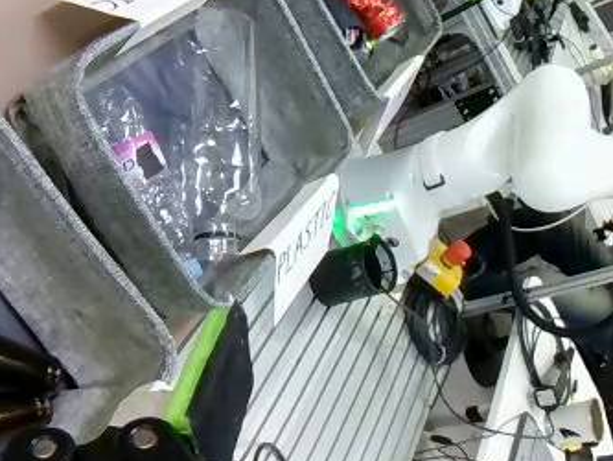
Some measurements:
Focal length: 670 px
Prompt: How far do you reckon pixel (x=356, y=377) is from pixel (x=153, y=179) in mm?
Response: approximately 512 millimeters

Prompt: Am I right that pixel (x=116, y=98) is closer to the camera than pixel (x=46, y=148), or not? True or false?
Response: false

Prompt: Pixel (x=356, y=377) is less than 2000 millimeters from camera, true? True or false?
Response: true

